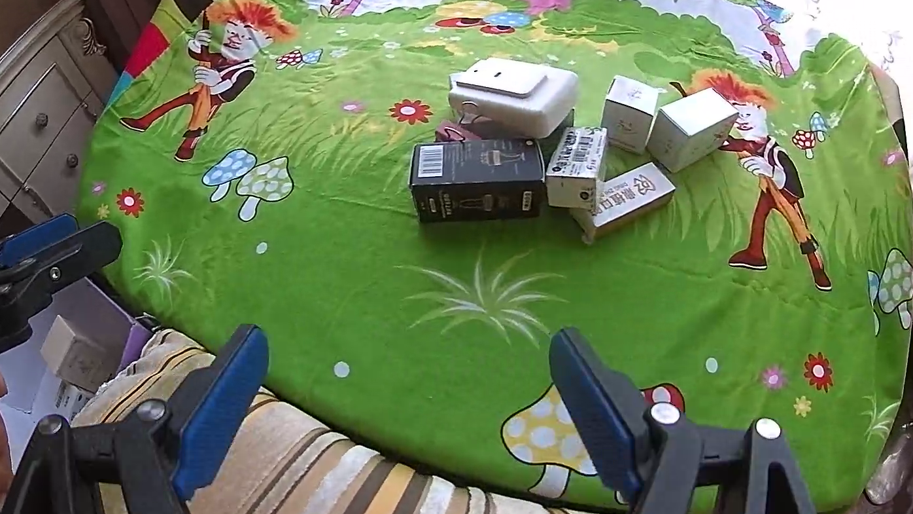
1. Estimate how far from the lens the black box at pixel (492,177) is.
[A] 735 millimetres
[B] 240 millimetres
[C] 420 millimetres
B
2. Would a ruler show the black box at pixel (492,177) as wider than 30 millimetres?
[A] Yes
[B] No
A
3. What's the real length of the black box at pixel (492,177), longest dimension?
[A] 26 millimetres
[B] 82 millimetres
[C] 46 millimetres
[D] 147 millimetres
B
